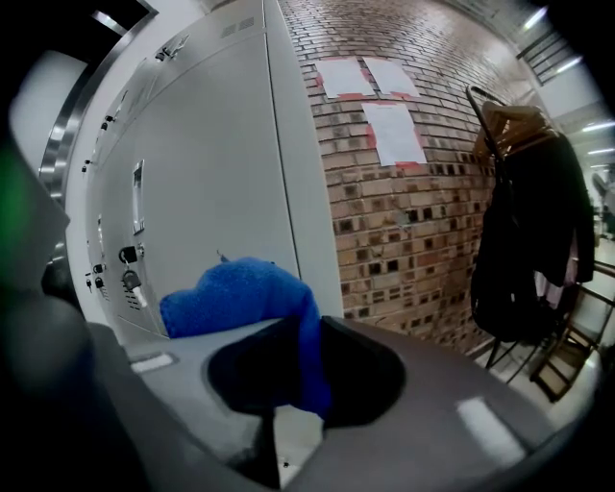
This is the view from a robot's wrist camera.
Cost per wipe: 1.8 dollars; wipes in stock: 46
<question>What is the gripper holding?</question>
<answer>A blue cloth</answer>
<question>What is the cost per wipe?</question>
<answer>Each wipe costs 1.8 dollars.</answer>
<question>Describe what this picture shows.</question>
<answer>A gripper holds a blue cloth in front of a grey metal cabinet, next to a brick-patterned wall with papers taped to it and a rack of dark clothes.</answer>
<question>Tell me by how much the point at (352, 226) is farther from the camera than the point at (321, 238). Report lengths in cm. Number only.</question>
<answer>40.3</answer>
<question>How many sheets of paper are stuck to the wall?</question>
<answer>Three sheets</answer>
